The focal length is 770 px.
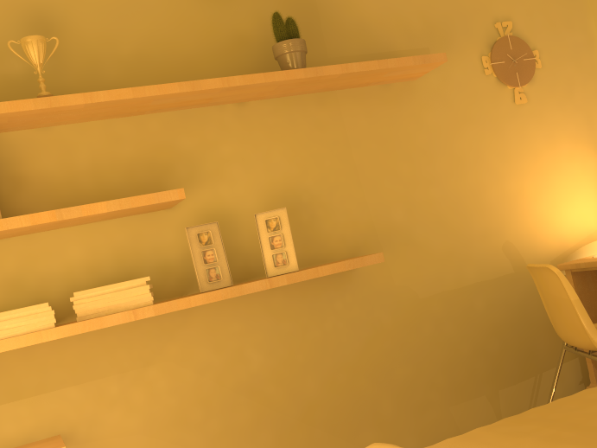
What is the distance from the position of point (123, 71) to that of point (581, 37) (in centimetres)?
242

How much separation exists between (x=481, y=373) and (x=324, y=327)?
831 mm

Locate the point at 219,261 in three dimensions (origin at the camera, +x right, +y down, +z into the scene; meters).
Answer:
(-0.31, 0.15, 3.05)

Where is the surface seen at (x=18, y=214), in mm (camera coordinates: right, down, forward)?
(-1059, -38, 2968)

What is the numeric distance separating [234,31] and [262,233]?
3.00 feet

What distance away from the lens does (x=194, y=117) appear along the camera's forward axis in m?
3.25

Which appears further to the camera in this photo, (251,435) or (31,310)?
(251,435)

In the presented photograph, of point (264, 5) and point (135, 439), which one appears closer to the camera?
point (135, 439)

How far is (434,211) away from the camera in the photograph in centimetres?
360

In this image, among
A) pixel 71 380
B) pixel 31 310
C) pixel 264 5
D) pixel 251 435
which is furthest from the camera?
pixel 264 5

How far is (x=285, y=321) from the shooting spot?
10.8ft

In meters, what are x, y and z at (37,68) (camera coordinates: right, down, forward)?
(-0.97, -0.58, 2.91)

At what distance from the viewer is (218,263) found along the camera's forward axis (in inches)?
120

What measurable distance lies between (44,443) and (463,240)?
202cm

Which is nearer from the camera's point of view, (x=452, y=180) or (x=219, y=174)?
(x=219, y=174)

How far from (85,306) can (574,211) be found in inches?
97.2

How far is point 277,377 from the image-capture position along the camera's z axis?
3.24 metres

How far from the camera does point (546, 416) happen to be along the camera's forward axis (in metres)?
2.20

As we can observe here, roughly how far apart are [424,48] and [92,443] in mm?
2298

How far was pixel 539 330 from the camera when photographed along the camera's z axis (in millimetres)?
3730

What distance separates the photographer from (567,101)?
3952 millimetres

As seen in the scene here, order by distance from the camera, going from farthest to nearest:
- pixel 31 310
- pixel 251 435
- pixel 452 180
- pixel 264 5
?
pixel 452 180 > pixel 264 5 > pixel 251 435 > pixel 31 310

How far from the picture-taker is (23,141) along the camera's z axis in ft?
9.85
